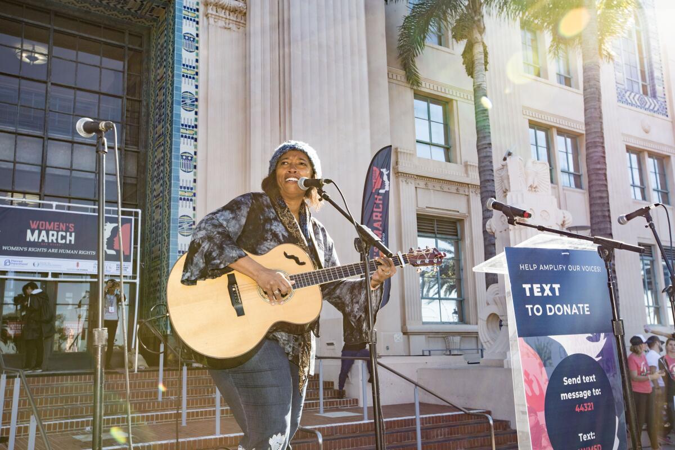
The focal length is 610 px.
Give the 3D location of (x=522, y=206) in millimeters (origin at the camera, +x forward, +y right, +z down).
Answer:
(7945, 2414, -246)

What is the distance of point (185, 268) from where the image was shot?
3102 millimetres

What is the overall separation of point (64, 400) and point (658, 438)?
28.2ft

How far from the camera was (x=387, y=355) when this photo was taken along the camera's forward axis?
13.0 meters

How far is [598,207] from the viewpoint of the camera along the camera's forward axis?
41.3 ft

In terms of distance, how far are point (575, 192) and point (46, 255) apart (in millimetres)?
14686

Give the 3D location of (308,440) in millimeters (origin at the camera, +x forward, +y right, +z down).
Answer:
(6727, -320, 2386)

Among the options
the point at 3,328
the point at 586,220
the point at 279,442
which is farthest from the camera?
the point at 586,220

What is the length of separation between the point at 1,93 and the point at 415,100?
973 centimetres

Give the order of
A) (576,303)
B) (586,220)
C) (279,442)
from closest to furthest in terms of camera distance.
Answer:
(279,442)
(576,303)
(586,220)

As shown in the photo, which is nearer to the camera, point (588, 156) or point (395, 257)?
point (395, 257)

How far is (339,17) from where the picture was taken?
13.5 metres

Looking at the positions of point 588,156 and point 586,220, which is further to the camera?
point 586,220

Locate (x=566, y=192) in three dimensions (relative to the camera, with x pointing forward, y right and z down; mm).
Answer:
(18078, 6815, -962)

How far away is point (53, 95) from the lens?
38.3 feet

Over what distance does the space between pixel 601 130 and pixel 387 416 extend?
8.65 metres

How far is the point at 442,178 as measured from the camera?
619 inches

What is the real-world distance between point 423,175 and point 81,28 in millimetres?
8410

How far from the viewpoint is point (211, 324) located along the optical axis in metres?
3.01

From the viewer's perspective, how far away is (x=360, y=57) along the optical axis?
1357cm

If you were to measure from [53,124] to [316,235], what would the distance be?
9829 millimetres

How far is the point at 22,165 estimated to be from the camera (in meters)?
11.2

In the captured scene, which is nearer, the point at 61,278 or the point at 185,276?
the point at 185,276
